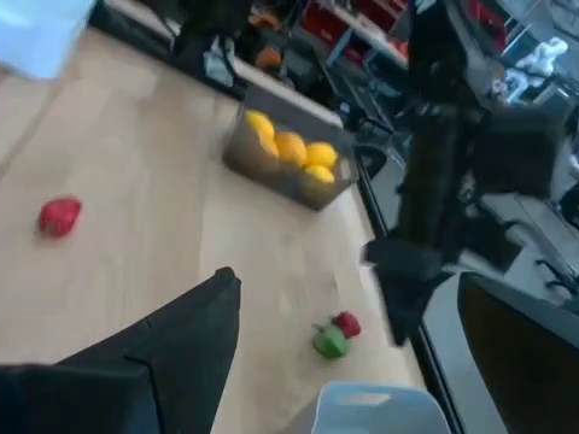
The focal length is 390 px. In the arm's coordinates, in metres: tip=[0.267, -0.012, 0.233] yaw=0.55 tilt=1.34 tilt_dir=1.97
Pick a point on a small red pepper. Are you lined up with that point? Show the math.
Small red pepper: at (60, 211)
Spot straight below the gripper: below the picture
Error right in the picture ~ -0.135 m
Error up in the picture ~ 0.191 m
Picture right, in the arm's axes = (cos(yaw), sin(yaw)) = (cos(0.55), sin(0.55)) = (0.853, 0.523)
Picture up, in the arm's axes = (-sin(yaw), cos(yaw)) = (-0.523, 0.853)
Move = error right * picture right + error up * picture up = -0.135 * (0.853, 0.523) + 0.191 * (-0.523, 0.853) = (-0.215, 0.092) m
New position = tip + move = (0.267, -0.012) + (-0.215, 0.092) = (0.052, 0.080) m
Length of the move = sqrt((-0.215)**2 + 0.092**2) = 0.234 m
Lined up (within 0.02 m)? 0.234 >= 0.02, so no
